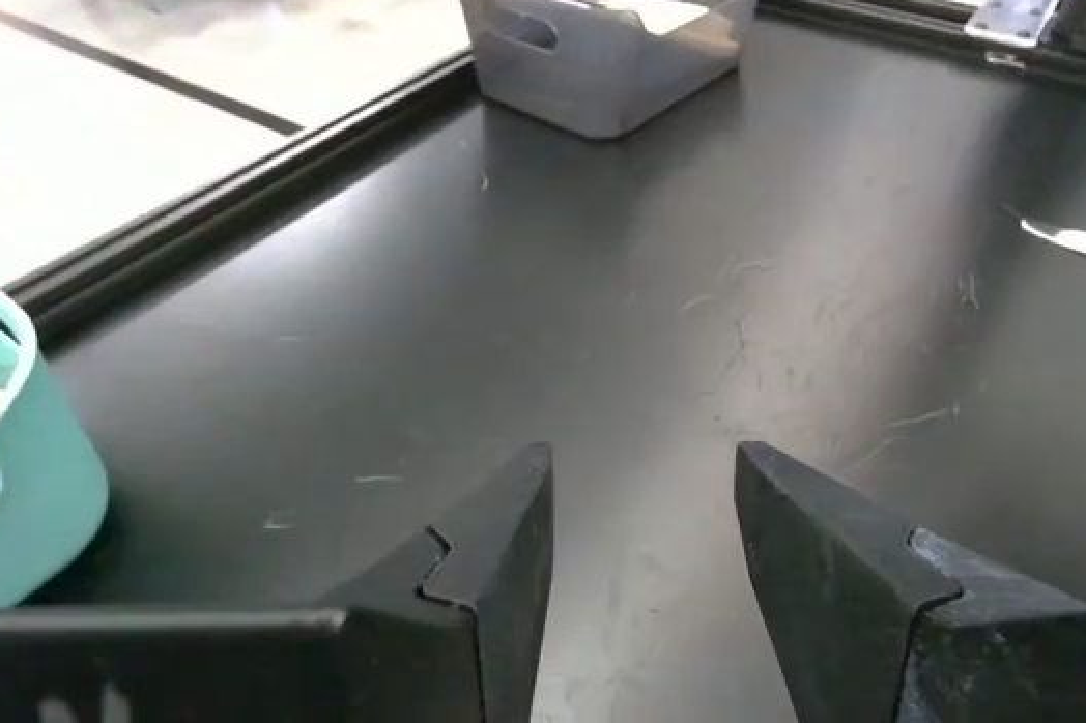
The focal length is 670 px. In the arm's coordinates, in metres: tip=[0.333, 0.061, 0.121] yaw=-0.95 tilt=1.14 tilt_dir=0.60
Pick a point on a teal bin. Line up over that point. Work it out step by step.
Teal bin: pixel (32, 508)
Where the gripper would land: below the image
Gap right in the image: about -0.179 m
Gap up in the image: about 0.049 m
Image right, in the arm's axes = (cos(yaw), sin(yaw)) = (cos(-0.95), sin(-0.95)) = (0.582, -0.813)
Image up, in the arm's axes = (-sin(yaw), cos(yaw)) = (0.813, 0.582)
Move = gap right * image right + gap up * image up = -0.179 * (0.582, -0.813) + 0.049 * (0.813, 0.582) = (-0.064, 0.174) m
New position = tip + move = (0.333, 0.061) + (-0.064, 0.174) = (0.269, 0.235) m
Length of the move = sqrt((-0.064)^2 + 0.174^2) = 0.185 m
Lined up already (within 0.02 m)? 0.185 >= 0.02, so no
